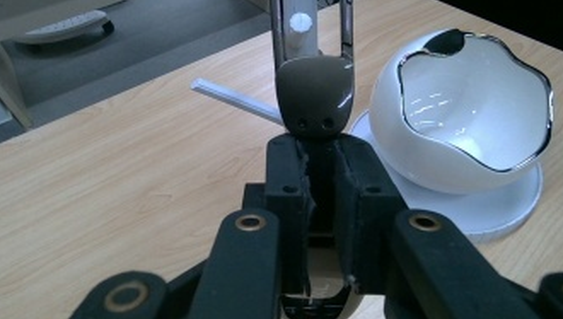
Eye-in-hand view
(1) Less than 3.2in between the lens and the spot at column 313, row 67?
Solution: no
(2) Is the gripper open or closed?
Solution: closed or nearly closed
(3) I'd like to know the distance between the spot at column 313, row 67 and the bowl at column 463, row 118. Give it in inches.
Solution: 10.7
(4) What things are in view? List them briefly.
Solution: black gripper, white bowl, white plate, shiny dark and metallic object, thin pale strip, table
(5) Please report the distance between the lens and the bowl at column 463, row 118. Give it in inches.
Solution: 13.1
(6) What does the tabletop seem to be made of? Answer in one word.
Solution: wood
